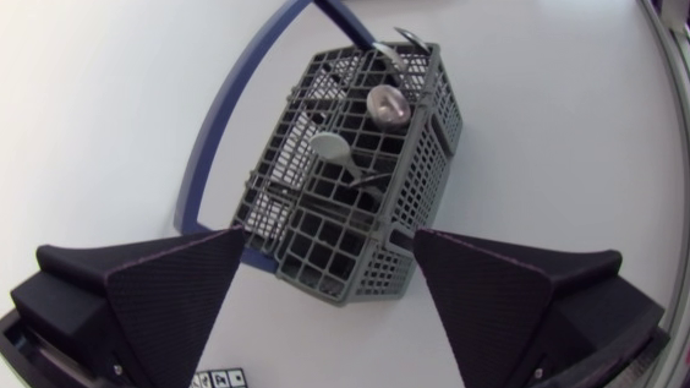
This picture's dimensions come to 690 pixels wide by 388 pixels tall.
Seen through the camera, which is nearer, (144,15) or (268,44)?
(268,44)

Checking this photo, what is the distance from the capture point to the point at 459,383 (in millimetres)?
204

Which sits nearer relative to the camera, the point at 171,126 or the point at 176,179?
the point at 171,126

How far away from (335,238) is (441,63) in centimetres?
16.9

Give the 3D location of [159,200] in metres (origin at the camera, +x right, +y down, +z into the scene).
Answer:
(-0.449, 0.026, 0.569)

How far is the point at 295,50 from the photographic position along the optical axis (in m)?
0.54

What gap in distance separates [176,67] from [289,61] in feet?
0.92

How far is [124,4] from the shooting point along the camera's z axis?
35.3cm

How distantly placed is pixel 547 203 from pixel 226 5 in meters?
0.79

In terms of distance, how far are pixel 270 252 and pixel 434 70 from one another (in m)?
0.20

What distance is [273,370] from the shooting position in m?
0.31

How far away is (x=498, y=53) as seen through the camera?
11.39 inches

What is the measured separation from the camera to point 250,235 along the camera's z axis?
233mm

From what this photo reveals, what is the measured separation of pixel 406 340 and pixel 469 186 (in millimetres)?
169

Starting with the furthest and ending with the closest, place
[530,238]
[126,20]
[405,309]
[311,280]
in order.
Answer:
1. [126,20]
2. [405,309]
3. [530,238]
4. [311,280]

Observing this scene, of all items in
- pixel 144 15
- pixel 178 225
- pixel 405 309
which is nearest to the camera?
pixel 178 225

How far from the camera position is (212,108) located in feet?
0.48

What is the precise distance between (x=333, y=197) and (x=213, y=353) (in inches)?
14.68

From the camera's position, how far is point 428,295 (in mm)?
255

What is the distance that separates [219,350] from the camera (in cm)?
36.3

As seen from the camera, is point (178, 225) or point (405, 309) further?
point (405, 309)

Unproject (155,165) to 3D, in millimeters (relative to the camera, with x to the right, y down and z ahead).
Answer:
(-444, -56, 542)

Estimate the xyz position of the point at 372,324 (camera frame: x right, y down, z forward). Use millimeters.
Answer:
(30, 140, 272)
